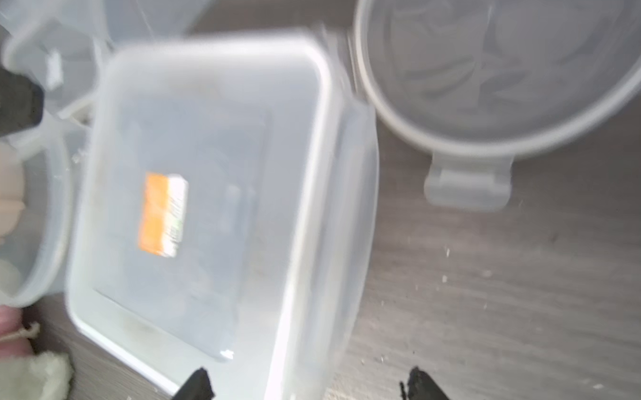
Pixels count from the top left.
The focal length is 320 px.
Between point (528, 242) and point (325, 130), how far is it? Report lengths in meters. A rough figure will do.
about 0.12 m
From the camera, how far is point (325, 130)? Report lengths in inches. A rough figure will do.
about 5 in
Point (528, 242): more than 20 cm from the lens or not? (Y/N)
N
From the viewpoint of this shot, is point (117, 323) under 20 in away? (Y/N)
Y
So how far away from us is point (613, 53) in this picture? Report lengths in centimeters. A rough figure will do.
about 15 cm
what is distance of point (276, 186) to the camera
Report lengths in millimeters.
about 145 mm
